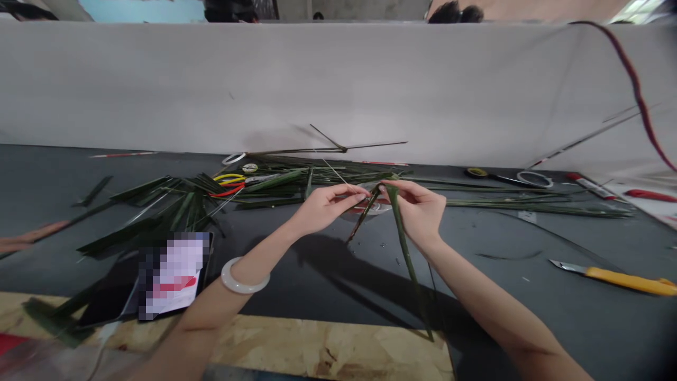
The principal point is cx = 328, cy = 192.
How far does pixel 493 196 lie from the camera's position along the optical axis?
482 millimetres

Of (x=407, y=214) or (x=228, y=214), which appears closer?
(x=407, y=214)

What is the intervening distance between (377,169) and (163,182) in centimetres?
65.8

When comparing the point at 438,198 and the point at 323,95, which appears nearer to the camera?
the point at 438,198

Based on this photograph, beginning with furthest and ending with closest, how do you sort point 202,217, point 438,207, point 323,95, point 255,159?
1. point 255,159
2. point 323,95
3. point 202,217
4. point 438,207

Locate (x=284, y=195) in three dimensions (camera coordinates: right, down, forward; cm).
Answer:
(-12.1, 1.0, 46.1)

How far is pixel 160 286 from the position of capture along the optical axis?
1.018 ft

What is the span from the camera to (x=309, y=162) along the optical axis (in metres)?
0.554

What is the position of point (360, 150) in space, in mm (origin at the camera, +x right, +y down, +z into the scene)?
(106, -183, 555)

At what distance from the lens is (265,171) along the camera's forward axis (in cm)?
51.1

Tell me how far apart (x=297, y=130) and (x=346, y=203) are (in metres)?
0.427

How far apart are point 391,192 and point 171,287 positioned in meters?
0.446

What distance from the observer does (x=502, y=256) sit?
13.49 inches

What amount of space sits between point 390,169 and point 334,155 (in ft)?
0.648

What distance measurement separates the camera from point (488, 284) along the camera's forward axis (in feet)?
0.694

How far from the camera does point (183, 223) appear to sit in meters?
0.400

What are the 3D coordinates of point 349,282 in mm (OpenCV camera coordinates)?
(38, 216, 304)

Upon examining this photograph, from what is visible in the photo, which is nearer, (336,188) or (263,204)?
(336,188)

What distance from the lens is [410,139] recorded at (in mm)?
545

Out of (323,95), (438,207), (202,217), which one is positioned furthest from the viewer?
(323,95)

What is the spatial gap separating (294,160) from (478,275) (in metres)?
0.547

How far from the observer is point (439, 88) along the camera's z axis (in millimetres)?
493

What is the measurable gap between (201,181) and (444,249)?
62.3 cm
